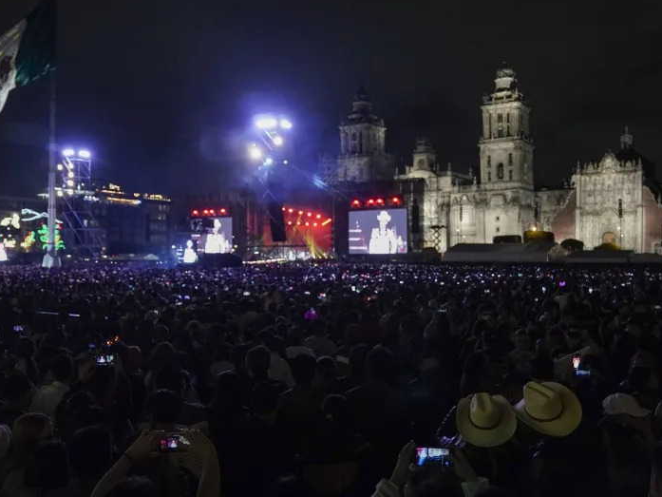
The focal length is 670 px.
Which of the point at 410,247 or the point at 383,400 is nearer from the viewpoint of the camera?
the point at 383,400

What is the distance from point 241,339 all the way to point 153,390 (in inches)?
140

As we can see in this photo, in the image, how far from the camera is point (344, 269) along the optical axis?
36205 millimetres

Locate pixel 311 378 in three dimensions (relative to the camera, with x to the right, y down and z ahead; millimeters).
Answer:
(-180, 1180, 6079)

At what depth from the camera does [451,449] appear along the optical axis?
143 inches

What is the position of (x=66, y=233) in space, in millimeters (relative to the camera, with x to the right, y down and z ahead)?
(-26423, -1514, 67528)

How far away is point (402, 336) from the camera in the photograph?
971cm

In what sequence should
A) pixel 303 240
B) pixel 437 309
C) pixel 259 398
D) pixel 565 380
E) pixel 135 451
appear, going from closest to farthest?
pixel 135 451 < pixel 259 398 < pixel 565 380 < pixel 437 309 < pixel 303 240

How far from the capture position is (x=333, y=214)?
69969mm

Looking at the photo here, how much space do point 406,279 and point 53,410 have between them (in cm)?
1946

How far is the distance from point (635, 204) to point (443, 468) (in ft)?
263

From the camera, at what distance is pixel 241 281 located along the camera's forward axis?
910 inches

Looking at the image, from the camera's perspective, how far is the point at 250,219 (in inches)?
2988

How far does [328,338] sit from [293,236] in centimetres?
6531

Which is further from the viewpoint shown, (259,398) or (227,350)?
(227,350)

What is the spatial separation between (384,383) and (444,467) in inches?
93.2

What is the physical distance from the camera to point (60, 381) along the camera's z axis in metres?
6.50

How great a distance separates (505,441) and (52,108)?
3932 cm

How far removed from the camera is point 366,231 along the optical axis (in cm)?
6398

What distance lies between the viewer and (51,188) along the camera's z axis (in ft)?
138

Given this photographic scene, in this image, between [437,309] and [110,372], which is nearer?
[110,372]

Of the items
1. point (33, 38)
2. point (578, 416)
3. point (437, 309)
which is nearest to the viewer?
point (578, 416)

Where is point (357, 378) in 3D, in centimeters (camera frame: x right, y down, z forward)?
(27, 130, 667)
